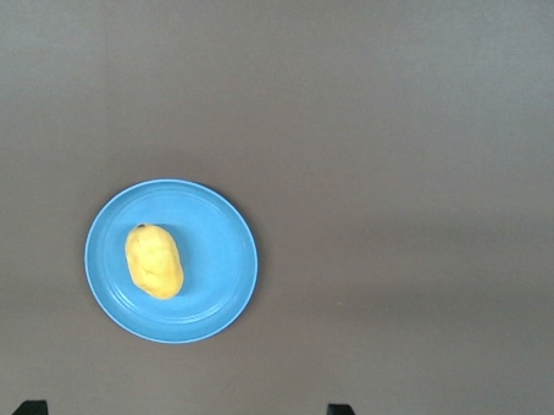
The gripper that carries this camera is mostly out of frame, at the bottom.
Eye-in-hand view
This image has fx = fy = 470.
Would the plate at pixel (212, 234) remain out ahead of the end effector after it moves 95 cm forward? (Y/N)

N

